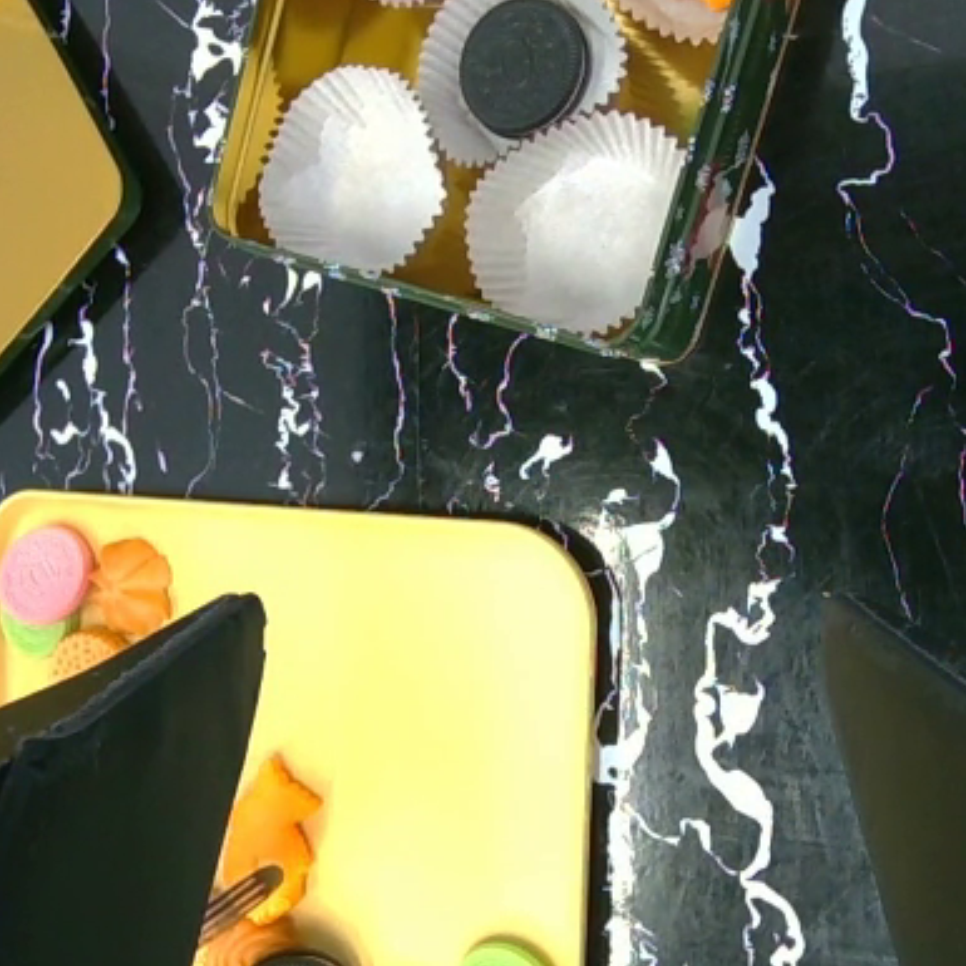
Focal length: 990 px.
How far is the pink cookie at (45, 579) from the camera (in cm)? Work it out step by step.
Physical size ≈ 4.3 cm
Opposite edges: (45, 528), (45, 623)
Apparent size = 623 - 528 = 95 px
Distance = focal length × physical size / apparent size = 990 × 4.3 / 95 = 44.8 cm
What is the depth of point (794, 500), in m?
0.316
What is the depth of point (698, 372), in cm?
32.8
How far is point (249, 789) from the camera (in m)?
0.395
